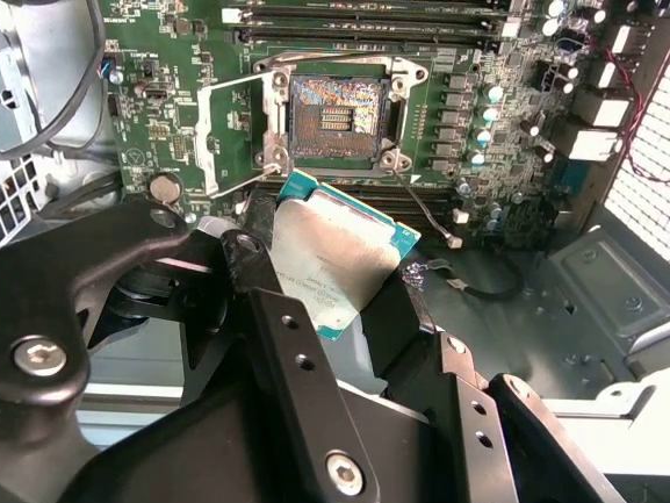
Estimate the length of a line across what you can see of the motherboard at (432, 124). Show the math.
Physical span: about 30.2 cm
Edges: (115, 124), (620, 124)
Span in pixels = 620 - 115 = 505 px
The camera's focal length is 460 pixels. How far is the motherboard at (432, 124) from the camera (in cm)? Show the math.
Distance from the camera = focal length * physical span / span in pixels = 460 * 30.2 / 505 = 27.5 cm
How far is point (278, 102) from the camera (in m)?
0.276
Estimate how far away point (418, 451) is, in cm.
8.2
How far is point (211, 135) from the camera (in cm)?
29.6
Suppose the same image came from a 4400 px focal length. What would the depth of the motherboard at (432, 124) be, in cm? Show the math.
Distance from the camera = focal length * physical span / span in pixels = 4400 * 30.2 / 505 = 263.1 cm
